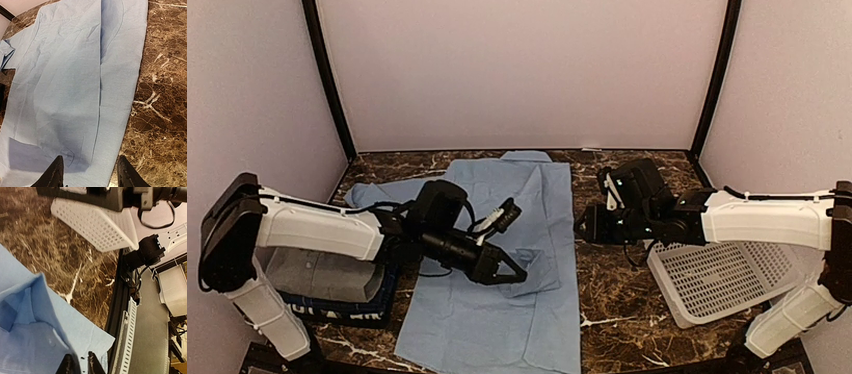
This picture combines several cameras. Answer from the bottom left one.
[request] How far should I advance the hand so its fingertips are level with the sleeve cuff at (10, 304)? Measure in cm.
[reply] ~9.2 cm
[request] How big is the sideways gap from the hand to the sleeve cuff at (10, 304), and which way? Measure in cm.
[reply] 9.6 cm left
